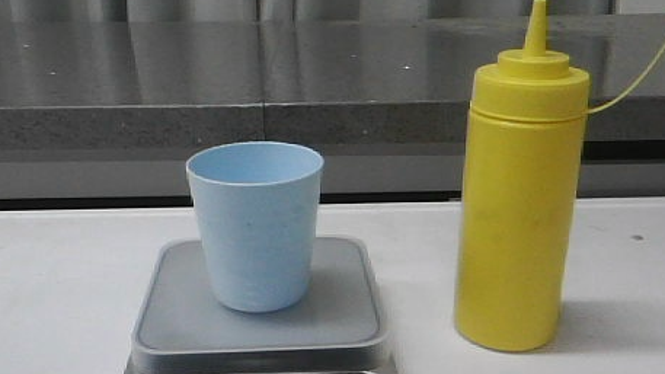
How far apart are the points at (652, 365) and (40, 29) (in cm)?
113.7
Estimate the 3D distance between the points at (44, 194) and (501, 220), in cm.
45.0
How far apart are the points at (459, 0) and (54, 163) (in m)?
0.858
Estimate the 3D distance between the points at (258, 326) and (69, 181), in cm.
34.4
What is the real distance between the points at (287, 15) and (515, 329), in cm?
90.9
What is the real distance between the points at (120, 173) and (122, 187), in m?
0.013
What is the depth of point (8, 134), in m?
0.633
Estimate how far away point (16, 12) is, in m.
1.240
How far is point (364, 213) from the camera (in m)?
0.649
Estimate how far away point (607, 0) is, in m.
1.198
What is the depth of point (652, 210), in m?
0.643
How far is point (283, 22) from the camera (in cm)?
120.0
